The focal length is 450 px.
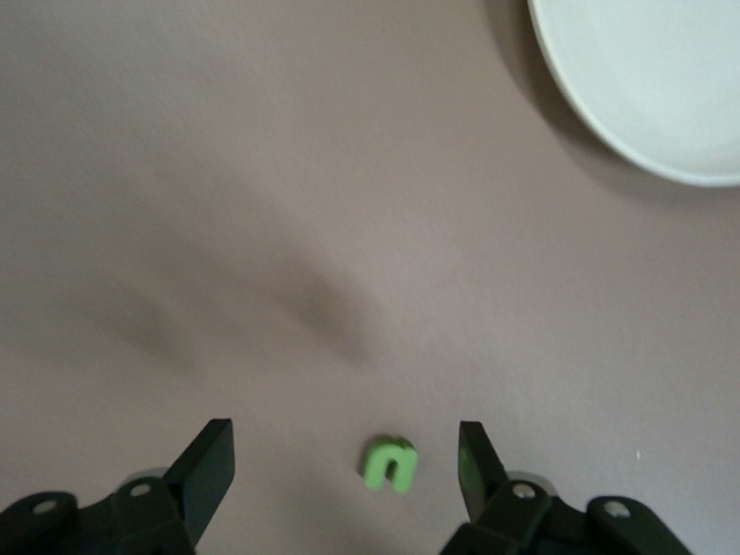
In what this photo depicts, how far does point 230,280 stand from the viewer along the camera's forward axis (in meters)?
0.20

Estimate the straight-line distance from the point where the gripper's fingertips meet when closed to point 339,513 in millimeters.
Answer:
85

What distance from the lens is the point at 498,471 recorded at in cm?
11.9

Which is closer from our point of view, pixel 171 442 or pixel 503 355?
pixel 171 442

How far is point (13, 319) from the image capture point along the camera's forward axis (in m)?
0.18

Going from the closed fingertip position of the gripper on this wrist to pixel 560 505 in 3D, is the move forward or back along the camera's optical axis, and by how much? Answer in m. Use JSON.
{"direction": "back", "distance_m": 0.054}

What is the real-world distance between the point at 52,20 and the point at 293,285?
0.14 metres

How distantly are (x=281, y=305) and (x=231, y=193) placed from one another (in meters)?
0.05

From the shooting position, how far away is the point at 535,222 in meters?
0.22

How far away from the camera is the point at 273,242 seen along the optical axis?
0.20m

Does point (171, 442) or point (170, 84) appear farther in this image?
point (171, 442)

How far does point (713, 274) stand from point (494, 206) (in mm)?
136

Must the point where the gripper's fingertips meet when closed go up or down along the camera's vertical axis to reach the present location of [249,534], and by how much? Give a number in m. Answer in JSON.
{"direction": "down", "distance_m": 0.062}

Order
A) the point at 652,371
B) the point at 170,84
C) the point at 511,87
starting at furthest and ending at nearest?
1. the point at 652,371
2. the point at 511,87
3. the point at 170,84

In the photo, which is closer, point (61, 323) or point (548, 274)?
point (61, 323)

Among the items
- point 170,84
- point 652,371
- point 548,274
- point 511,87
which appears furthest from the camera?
point 652,371

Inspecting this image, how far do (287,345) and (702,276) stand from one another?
22.4cm

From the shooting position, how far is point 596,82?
0.644ft

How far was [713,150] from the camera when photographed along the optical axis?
0.21 metres

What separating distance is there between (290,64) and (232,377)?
139 mm

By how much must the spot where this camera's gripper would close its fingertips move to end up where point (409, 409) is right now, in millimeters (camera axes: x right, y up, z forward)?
(28, -2, 60)

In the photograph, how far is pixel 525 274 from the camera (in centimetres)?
22.3

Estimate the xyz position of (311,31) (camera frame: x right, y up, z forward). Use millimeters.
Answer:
(-26, 104, 185)

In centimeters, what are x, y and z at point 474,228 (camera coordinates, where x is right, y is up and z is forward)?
(4.8, 2.6, 21.4)

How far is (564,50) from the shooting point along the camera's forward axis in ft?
0.61

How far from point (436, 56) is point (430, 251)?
0.283ft

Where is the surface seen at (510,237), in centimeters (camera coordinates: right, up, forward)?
(6.7, 2.2, 21.8)
